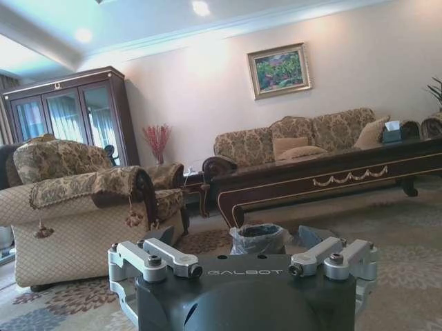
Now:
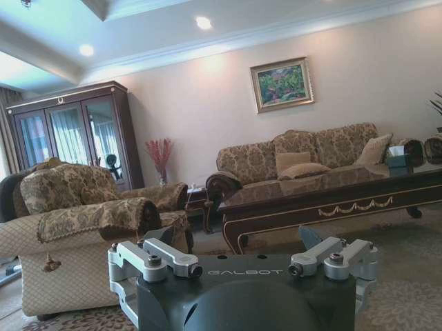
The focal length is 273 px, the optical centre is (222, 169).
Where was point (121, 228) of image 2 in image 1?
[114, 193]
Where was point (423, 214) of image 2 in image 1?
[419, 193]
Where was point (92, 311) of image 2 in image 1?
[86, 282]
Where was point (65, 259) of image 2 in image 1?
[58, 228]
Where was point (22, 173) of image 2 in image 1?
[15, 144]
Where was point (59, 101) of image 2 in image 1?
[56, 87]
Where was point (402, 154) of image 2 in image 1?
[397, 128]
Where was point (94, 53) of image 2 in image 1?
[92, 39]
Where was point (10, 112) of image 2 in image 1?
[6, 97]
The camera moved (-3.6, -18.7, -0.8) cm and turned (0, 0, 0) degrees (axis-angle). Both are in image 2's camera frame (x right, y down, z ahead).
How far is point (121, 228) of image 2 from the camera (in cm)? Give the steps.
In image 1: (114, 193)
Lens distortion: small
Corrected for the turn = (114, 193) rotated by (0, 0, 0) degrees = (114, 193)
Shift in y = 193 - 228 = -35 px
Pixels from centre = 193 - 169 = 24 px
Depth = (focal length * move down - pixels from centre * move ahead) / shift = (273 * (-18.7) - 24 * (-0.8)) / (-35) = (-5105.1 - (-19.2)) / (-35) = -5085.9 / (-35) = 145.3 cm
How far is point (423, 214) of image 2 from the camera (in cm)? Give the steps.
In image 1: (419, 193)
Lens distortion: small
Corrected for the turn = (419, 193) rotated by (0, 0, 0) degrees = (419, 193)
Shift in y = 193 - 214 = -21 px
Pixels from centre = 193 - 169 = 24 px
Depth = (focal length * move down - pixels from centre * move ahead) / shift = (273 * (-18.7) - 24 * (-0.8)) / (-21) = (-5105.1 - (-19.2)) / (-21) = -5085.9 / (-21) = 242.2 cm
